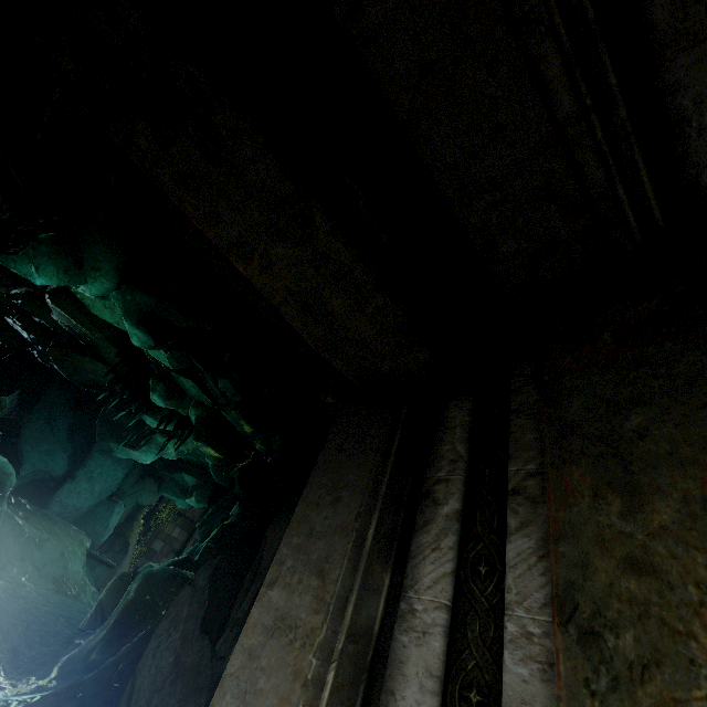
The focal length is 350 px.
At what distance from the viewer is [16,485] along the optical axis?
736 inches

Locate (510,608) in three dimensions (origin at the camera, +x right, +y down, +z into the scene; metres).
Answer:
(0.48, 0.78, 1.08)

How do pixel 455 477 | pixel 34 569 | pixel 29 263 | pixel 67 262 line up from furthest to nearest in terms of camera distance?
1. pixel 34 569
2. pixel 67 262
3. pixel 29 263
4. pixel 455 477

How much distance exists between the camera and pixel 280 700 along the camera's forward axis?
1.19 metres

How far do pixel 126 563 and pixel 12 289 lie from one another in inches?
840

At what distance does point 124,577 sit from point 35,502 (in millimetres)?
11512

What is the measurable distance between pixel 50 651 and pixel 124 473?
15.6 metres

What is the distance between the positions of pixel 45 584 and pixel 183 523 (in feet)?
59.8

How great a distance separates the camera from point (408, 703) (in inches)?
42.3

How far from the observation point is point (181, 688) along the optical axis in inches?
150

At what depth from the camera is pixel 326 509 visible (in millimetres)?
1723

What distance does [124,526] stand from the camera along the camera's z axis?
86.5 ft

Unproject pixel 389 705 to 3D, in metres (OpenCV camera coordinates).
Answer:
(0.11, 1.10, 1.10)

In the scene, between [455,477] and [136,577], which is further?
[136,577]

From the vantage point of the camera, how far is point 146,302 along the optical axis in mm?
10219

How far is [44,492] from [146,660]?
70.1 ft

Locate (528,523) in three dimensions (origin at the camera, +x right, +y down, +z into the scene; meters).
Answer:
(0.60, 0.58, 1.22)

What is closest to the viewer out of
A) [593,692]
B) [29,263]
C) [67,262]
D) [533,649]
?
[593,692]

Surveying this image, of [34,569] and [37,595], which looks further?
[34,569]

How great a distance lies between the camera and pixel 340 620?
1334 mm

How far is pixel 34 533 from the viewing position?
17.0 meters

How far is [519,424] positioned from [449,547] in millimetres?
583

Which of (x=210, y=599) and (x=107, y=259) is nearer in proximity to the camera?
(x=210, y=599)
